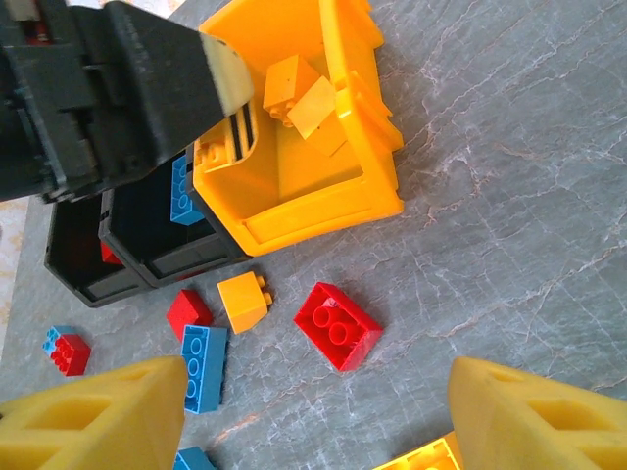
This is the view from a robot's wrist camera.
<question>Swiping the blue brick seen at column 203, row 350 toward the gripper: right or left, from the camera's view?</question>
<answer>Right</answer>
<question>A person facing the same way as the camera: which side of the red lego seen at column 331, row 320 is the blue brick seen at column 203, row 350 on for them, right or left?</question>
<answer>Left</answer>
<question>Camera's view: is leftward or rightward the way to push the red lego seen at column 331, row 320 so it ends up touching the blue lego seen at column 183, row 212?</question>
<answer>Leftward</answer>
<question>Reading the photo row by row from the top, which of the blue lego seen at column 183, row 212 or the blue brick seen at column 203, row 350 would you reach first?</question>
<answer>The blue lego</answer>
